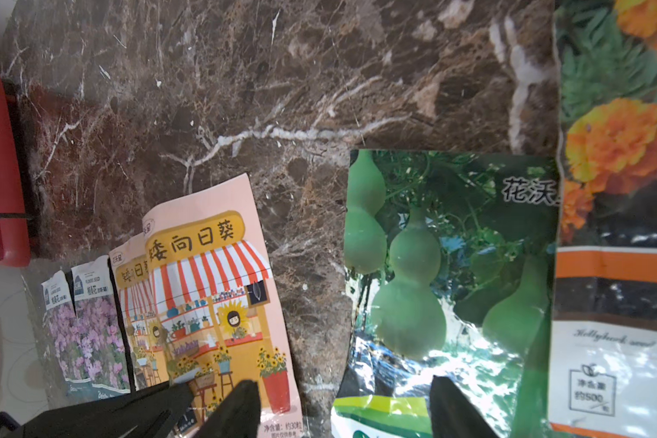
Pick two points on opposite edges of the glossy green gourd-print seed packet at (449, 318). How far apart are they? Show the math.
Physical size: about 9.0 cm
Edges: (353, 318), (549, 318)
Apparent size = 549 - 353 = 196 px
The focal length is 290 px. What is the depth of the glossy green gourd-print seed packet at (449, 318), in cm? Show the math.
Distance from the camera = focal length * physical size / apparent size = 290 * 9.0 / 196 = 13.3 cm
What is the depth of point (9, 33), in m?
0.433
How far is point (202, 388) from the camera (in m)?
0.228
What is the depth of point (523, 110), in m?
0.120
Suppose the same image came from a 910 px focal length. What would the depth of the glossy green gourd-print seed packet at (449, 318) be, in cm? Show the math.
Distance from the camera = focal length * physical size / apparent size = 910 * 9.0 / 196 = 41.8 cm
